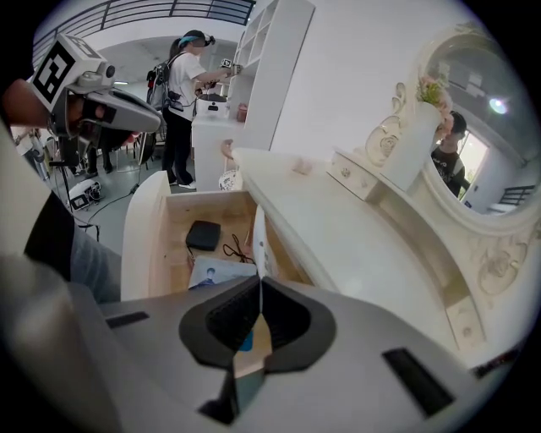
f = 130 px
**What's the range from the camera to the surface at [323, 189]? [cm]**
Its depth is about 29.0 centimeters.

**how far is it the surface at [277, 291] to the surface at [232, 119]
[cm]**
I'd say 148.2 centimeters.

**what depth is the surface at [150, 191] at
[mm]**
Estimated at 196 millimeters.

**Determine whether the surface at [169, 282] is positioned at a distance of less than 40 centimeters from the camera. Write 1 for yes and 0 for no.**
1

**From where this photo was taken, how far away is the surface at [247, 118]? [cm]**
Close to 76.3 centimeters.

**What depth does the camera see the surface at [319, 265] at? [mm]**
It's 136 millimeters away.

